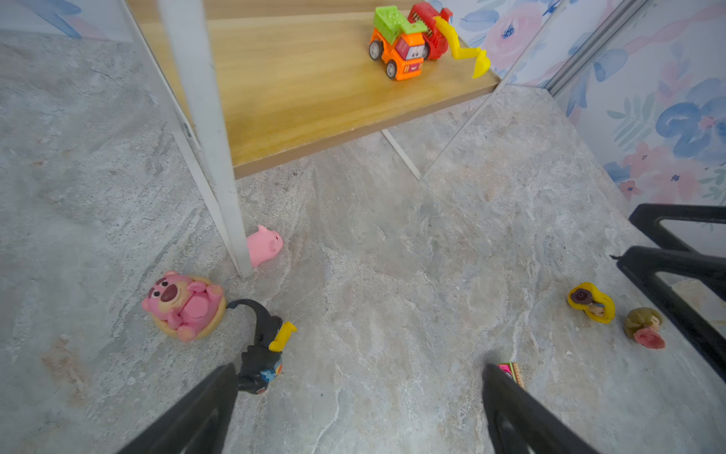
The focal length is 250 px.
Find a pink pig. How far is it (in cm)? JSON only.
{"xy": [265, 243], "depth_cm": 26.7}
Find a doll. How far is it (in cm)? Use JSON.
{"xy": [644, 326], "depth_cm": 36.6}
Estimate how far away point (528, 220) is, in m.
0.433
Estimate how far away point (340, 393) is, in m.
0.251
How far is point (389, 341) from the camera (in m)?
0.285
